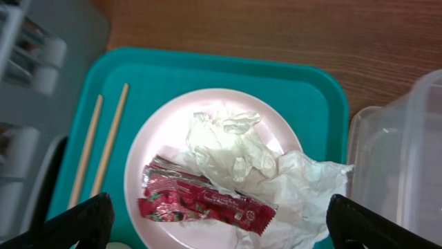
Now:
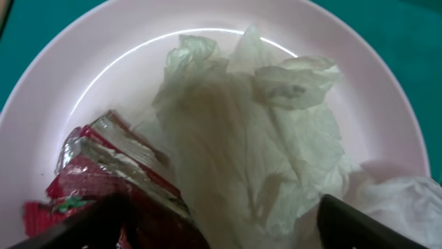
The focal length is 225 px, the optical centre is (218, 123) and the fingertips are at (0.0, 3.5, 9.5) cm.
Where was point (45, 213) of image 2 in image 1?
[145, 202]
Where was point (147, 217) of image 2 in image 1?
[185, 188]
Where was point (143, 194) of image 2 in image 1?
[181, 180]
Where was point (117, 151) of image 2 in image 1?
[165, 169]
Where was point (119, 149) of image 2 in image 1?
[166, 168]
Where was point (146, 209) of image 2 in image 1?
[185, 185]
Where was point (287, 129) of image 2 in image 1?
[239, 142]
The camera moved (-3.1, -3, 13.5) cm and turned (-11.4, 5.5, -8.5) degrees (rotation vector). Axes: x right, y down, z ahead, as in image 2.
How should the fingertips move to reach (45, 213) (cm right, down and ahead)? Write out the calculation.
Same point in image 1: (145, 202)
Lens distortion: small
With the camera's turn undone = (145, 202) rotated by (11.4, -5.5, 8.5) degrees = (116, 144)
Disparity in x = 116 - 45 = 71 px
Pixels from centre = 116 - 218 = -102 px
Depth = (focal length · move right - pixels from centre · move ahead) / disparity = (225 · (-3.1) - (-102) · 13.5) / 71 = (-697.5 - (-1377)) / 71 = 679.5 / 71 = 9.6 cm
Right of the camera = (x - centre x) · depth / focal length = (45 - 218) · 9.6 / 225 = -7.4 cm
Down from the camera = (y - centre y) · depth / focal length = (213 - 123) · 9.6 / 225 = 3.8 cm
From the fingertips = (right, down, depth) - fingertips = (-7.4, 3.8, 9.6) - (0.0, 3.5, 9.5) = (-7.4, 0.3, 0.1) cm
Is that point where the fingertips would close? no
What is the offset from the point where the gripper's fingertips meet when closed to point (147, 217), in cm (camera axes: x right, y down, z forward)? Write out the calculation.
Same point in image 1: (185, 188)
Lens distortion: small
With the camera's turn undone = (185, 188) rotated by (11.4, -5.5, 8.5) degrees = (158, 135)
Disparity in y = 135 - 217 = -82 px
Pixels from centre = 135 - 123 = 12 px
Depth = (focal length · move down - pixels from centre · move ahead) / disparity = (225 · (-3) - 12 · 13.5) / (-82) = (-675 - 162) / (-82) = -837 / (-82) = 10.2 cm
Right of the camera = (x - centre x) · depth / focal length = (147 - 218) · 10.2 / 225 = -3.2 cm
Down from the camera = (y - centre y) · depth / focal length = (217 - 123) · 10.2 / 225 = 4.3 cm
From the fingertips = (right, down, depth) - fingertips = (-3.2, 4.3, 10.2) - (0.0, 3.5, 9.5) = (-3.2, 0.8, 0.7) cm
Is that point where the fingertips would close? maybe
